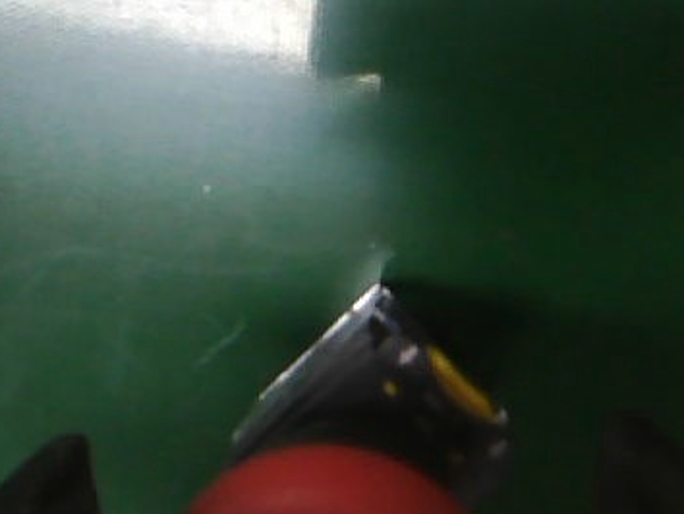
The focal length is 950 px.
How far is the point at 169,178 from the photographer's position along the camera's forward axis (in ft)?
0.559

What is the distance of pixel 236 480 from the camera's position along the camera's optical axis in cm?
10.9

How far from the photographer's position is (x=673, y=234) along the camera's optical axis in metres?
0.164

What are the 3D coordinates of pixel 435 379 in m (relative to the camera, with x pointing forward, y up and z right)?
(0.136, -0.017, 0.013)

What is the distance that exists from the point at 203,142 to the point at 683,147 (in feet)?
0.270

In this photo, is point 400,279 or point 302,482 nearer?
point 302,482

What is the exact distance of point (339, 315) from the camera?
0.563ft

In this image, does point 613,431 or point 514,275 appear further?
point 514,275

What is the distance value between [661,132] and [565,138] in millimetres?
16

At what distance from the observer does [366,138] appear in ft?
0.543

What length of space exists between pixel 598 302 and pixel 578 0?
0.169ft

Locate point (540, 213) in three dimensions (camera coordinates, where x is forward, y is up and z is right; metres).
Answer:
(0.165, 0.008, 0.034)

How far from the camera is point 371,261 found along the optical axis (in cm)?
16.9

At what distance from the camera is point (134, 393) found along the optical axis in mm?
178

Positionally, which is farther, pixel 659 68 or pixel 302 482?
pixel 659 68

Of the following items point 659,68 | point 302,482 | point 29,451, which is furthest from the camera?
point 29,451

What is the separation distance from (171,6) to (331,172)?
4.0 cm

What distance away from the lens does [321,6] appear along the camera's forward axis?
162mm

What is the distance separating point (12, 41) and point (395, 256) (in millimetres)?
78

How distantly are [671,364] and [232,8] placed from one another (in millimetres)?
98

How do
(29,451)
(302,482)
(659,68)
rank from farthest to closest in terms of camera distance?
(29,451) > (659,68) > (302,482)

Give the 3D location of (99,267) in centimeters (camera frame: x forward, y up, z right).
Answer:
(17.5, -0.2, -4.4)

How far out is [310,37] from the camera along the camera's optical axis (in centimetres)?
16.3
